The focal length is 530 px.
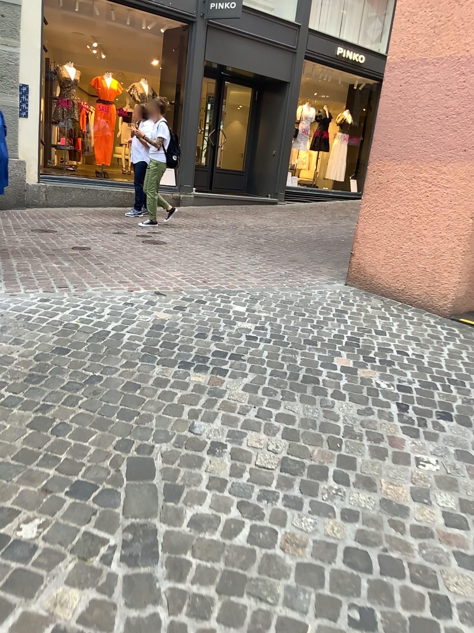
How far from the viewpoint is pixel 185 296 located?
400cm

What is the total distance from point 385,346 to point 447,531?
1618 millimetres

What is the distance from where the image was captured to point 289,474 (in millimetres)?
2123

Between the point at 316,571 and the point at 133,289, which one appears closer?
the point at 316,571

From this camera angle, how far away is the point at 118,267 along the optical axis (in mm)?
4609

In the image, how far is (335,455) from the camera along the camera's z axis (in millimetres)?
2268

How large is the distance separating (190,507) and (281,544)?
0.35 m

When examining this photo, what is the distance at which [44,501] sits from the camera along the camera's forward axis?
184cm

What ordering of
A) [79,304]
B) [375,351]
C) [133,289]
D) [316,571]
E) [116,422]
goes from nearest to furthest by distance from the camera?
[316,571] < [116,422] < [375,351] < [79,304] < [133,289]

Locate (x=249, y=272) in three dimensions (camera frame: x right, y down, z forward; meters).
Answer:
(0.12, -0.34, 4.78)

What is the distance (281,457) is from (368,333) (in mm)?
1601

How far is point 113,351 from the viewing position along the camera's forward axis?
9.71 ft

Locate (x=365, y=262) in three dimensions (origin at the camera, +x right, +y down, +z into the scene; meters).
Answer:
(1.12, -0.41, 4.53)

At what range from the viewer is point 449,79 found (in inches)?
152

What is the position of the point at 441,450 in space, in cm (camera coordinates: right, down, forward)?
(93, 63, 237)

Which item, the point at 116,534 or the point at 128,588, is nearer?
the point at 128,588

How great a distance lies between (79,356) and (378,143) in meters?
2.99

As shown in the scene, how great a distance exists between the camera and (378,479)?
84.4 inches

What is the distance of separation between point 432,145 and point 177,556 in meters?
3.52

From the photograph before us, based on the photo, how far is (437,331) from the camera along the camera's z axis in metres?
3.72

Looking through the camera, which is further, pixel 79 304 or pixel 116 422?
pixel 79 304

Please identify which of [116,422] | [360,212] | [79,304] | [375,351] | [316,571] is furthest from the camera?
[360,212]

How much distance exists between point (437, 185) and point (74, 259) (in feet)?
10.3
